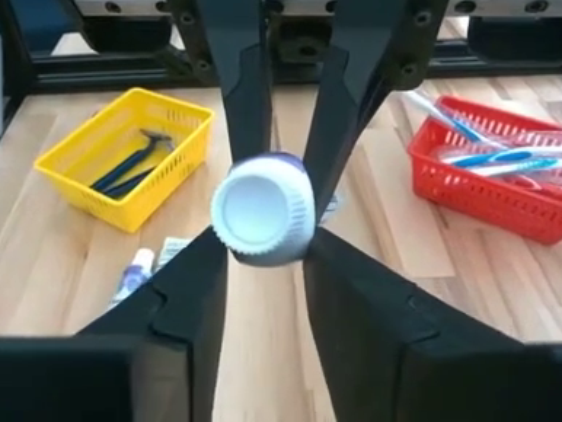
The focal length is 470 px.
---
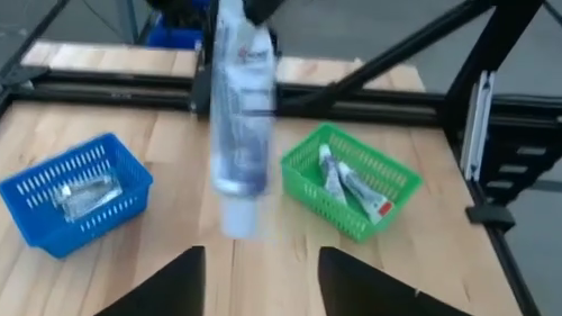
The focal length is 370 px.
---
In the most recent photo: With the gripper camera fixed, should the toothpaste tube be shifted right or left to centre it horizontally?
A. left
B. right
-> A
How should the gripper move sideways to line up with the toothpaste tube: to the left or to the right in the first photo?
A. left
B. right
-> A
